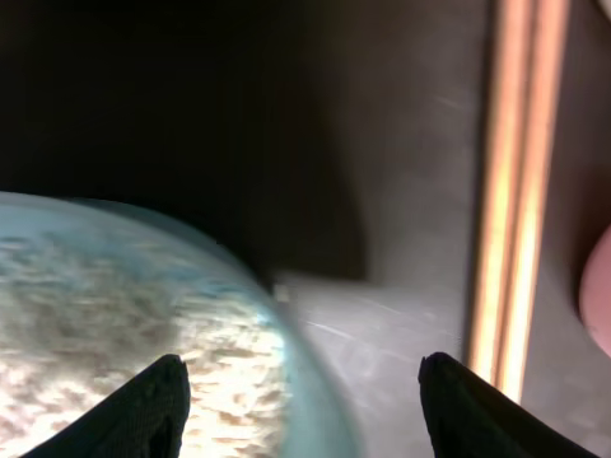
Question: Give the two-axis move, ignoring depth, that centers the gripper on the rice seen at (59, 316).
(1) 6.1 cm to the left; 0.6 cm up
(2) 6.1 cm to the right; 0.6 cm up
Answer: 1

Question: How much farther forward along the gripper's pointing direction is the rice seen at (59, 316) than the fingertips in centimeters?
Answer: 1.4 cm.

